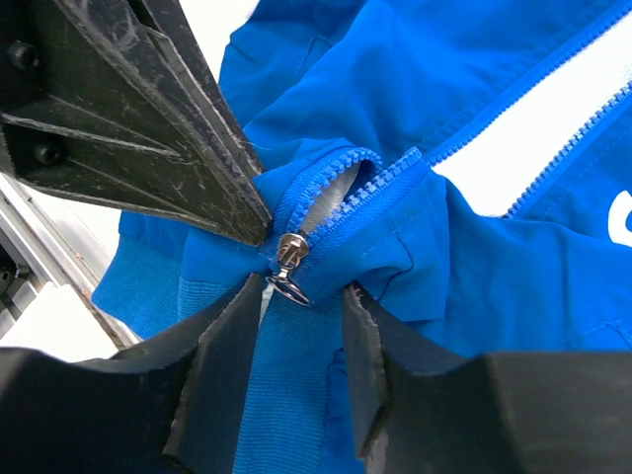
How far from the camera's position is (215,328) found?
0.09m

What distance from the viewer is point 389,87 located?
18.9cm

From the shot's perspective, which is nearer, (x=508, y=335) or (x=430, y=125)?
(x=508, y=335)

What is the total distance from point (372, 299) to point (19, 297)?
0.33 m

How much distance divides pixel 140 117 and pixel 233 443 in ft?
0.31

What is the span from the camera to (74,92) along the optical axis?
112 mm

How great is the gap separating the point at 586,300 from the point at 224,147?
15.1 cm

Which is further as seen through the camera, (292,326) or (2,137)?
(292,326)

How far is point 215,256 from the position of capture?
5.45 inches

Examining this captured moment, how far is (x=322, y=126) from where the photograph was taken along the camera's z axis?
0.19 metres

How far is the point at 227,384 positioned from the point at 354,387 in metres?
0.03

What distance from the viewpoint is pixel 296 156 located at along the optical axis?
0.516 ft

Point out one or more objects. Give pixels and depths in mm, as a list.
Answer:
- zipper slider [287, 250]: 126 mm

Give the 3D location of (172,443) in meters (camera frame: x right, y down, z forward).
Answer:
(-0.024, 0.034, 0.064)

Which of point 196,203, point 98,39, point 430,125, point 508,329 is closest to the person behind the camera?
point 98,39

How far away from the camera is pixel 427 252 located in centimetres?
14.2

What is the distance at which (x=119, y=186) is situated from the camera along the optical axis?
0.418 ft

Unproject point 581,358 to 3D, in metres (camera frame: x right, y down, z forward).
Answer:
(0.024, 0.011, 0.035)
